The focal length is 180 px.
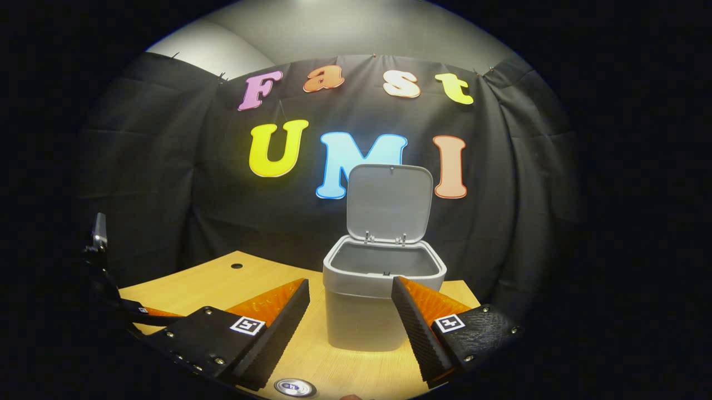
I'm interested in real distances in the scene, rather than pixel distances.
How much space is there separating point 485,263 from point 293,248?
890 millimetres

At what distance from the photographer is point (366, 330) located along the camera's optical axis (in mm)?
237

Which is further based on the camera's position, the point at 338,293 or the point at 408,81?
the point at 408,81

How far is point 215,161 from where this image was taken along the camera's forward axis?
718 mm

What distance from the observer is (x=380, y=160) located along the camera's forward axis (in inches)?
25.97

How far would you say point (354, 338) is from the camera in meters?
0.24

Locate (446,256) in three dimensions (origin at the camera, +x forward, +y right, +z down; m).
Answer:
(0.670, 0.415, 0.261)

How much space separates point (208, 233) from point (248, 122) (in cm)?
71.6

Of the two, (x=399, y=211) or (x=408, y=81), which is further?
(x=408, y=81)

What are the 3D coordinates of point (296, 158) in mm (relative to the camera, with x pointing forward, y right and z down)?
(690, -228, -217)

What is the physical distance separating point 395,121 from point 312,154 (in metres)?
0.38

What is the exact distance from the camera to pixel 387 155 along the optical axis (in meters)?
0.66

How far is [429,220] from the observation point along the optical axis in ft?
2.19

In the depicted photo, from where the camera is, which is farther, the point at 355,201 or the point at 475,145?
the point at 475,145

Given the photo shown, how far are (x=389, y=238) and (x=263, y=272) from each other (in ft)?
1.72

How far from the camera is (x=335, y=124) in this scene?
675 millimetres

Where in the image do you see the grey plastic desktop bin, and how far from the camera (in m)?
(384, 300), 0.223 m

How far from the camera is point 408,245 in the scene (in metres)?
0.39
